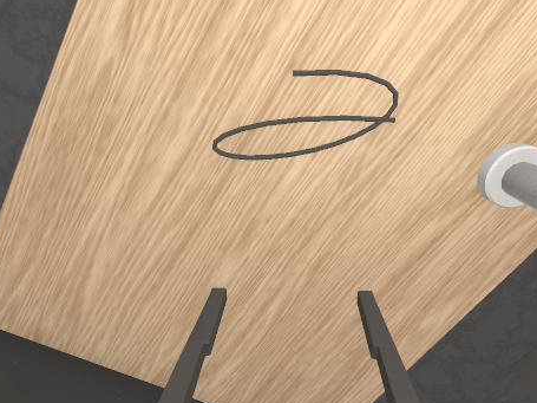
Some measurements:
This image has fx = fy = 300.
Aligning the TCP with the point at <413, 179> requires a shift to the right.
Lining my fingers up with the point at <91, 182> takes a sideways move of 10.6 inches to the left.
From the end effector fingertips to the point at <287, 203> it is 10.0 inches.
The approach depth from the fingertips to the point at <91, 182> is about 9.1 inches.
